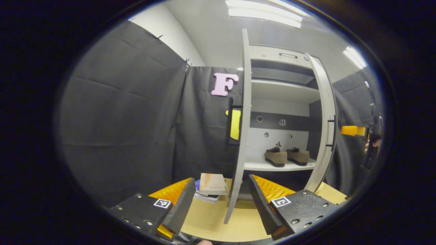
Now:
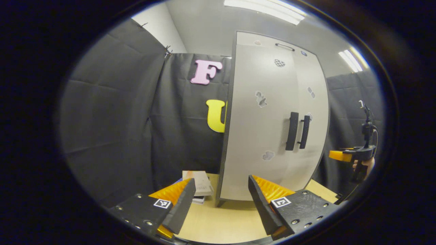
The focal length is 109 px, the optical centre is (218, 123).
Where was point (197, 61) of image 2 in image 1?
[215, 74]
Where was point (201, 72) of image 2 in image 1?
[219, 85]
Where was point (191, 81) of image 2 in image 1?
[211, 93]
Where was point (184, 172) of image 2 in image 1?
[202, 174]
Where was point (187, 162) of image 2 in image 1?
[206, 166]
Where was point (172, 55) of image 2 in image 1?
[192, 69]
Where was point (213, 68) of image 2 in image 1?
[230, 80]
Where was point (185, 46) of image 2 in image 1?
[203, 59]
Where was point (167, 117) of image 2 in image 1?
[190, 125]
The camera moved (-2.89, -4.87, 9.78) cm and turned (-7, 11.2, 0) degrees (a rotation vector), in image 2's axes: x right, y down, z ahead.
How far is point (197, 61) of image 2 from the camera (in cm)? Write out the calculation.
Match in image 1: (215, 74)
Lens distortion: too large to triangulate
Depth ≈ 101.4 cm
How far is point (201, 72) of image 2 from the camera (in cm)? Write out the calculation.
Match in image 1: (219, 85)
Lens distortion: too large to triangulate
Depth ≈ 103.0 cm
